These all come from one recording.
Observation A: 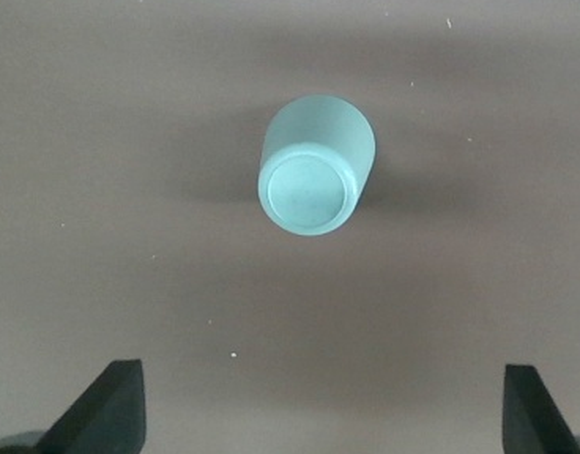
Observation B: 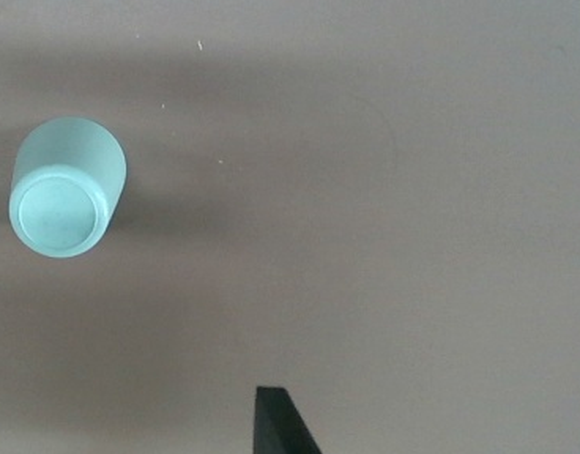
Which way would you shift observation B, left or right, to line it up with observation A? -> right
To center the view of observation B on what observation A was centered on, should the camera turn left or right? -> left
